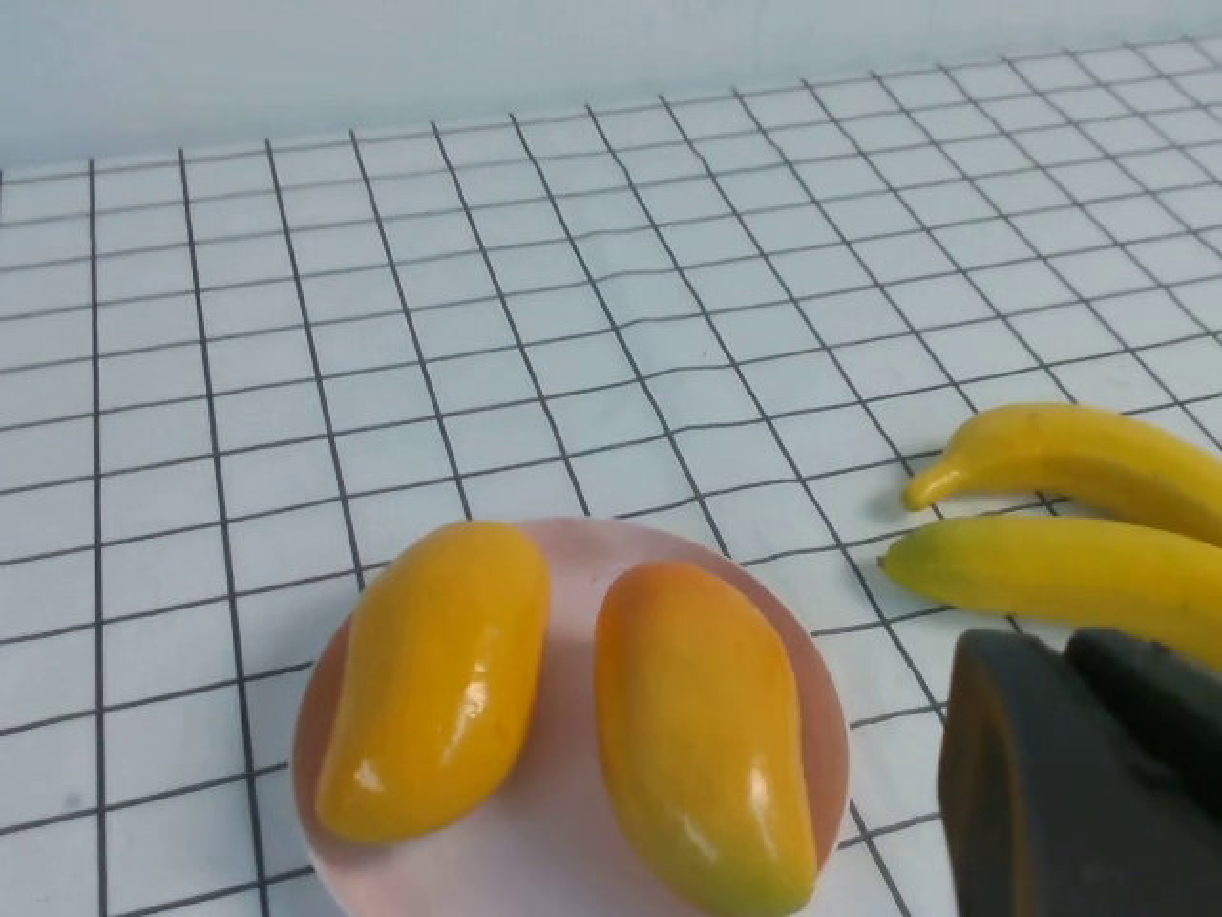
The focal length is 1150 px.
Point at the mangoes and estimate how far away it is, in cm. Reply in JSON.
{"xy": [436, 679], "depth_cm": 35.4}
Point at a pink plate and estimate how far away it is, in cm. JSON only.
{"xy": [575, 841], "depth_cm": 37.6}
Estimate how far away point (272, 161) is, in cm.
64.7
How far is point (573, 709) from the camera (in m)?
0.408
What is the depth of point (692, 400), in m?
0.520
